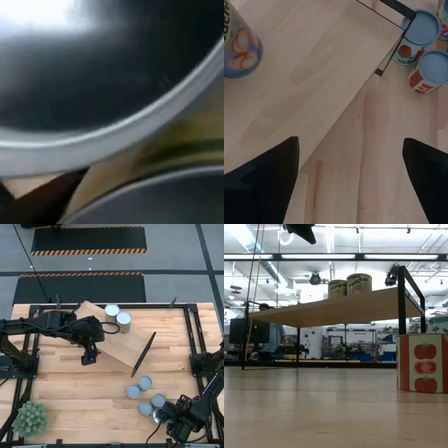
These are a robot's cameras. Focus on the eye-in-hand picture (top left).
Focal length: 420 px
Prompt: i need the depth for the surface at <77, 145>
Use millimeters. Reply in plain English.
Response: The surface at <77, 145> lies at roughly 49 millimeters from the camera.

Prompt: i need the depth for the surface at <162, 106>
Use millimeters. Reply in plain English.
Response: The surface at <162, 106> lies at roughly 47 millimeters from the camera.

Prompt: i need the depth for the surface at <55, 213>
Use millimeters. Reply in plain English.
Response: The surface at <55, 213> lies at roughly 85 millimeters from the camera.

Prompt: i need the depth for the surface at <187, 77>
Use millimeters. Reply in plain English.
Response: The surface at <187, 77> lies at roughly 47 millimeters from the camera.

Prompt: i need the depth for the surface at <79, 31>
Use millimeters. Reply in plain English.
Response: The surface at <79, 31> lies at roughly 47 millimeters from the camera.

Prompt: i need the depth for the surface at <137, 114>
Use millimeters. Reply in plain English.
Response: The surface at <137, 114> lies at roughly 47 millimeters from the camera.

